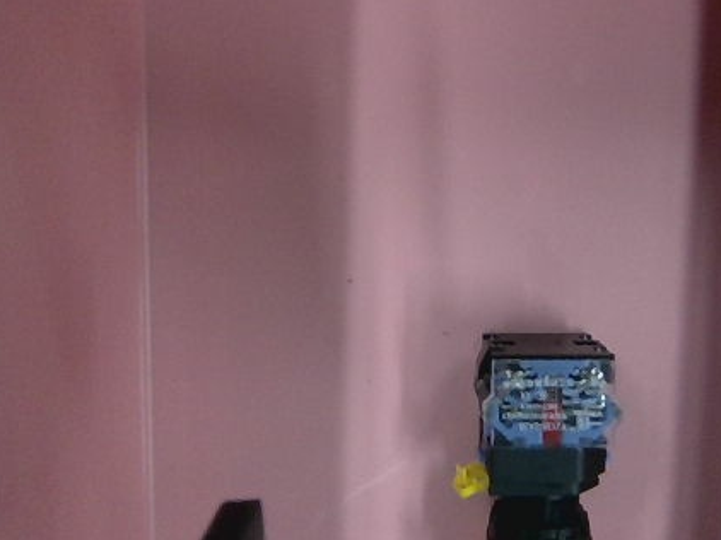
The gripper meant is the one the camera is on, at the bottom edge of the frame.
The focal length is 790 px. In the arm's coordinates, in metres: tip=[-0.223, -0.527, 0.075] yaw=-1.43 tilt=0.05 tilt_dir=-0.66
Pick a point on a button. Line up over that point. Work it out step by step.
Button: at (547, 477)
Spot straight below the gripper: (476, 455)
Error right in the image ≈ 0.017 m
Error up in the image ≈ -0.004 m
Image right, in the arm's axes = (cos(yaw), sin(yaw)) = (cos(-1.43), sin(-1.43)) = (0.140, -0.990)
Image up, in the arm's axes = (-sin(yaw), cos(yaw)) = (0.990, 0.140)
Move = error right × image right + error up × image up = 0.017 × (0.140, -0.990) + (-0.004) × (0.990, 0.140) = (-0.002, -0.017) m
Goal = tip + move = (-0.223, -0.527) + (-0.002, -0.017) = (-0.225, -0.544) m
Length of the move = √((-0.002)² + (-0.017)²) = 0.017 m
Already lined up (within 0.02 m)? 0.017 < 0.02, so yes
